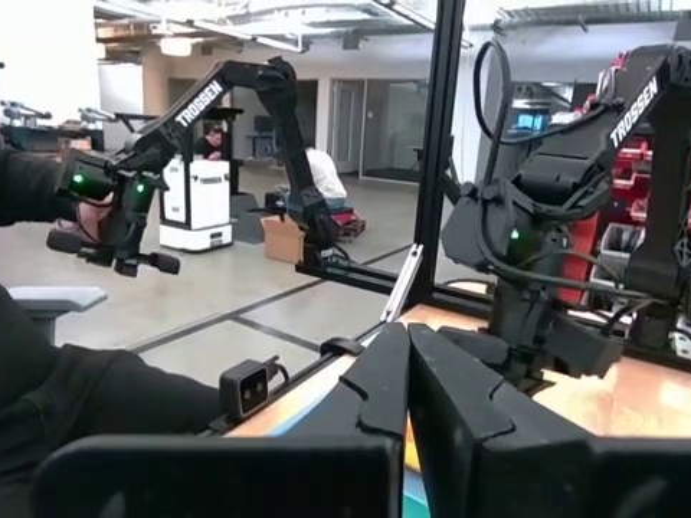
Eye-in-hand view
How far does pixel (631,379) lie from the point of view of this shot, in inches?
22.5 in
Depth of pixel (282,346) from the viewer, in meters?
2.167 m
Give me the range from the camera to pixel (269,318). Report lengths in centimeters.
244.4 cm
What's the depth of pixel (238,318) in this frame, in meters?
2.422 m
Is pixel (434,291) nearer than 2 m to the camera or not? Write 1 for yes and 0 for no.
1
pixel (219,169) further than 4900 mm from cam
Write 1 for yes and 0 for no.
0
